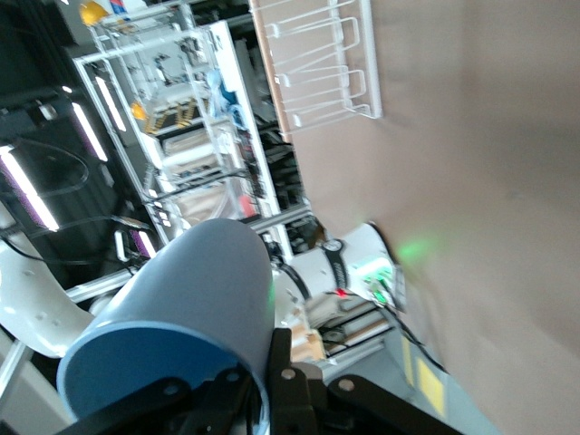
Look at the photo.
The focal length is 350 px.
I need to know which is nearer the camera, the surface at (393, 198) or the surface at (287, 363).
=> surface at (287, 363)
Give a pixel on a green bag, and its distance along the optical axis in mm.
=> Green bag not visible.
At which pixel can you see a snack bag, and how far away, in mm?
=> No snack bag in view.
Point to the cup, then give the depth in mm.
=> (187, 303), 120 millimeters
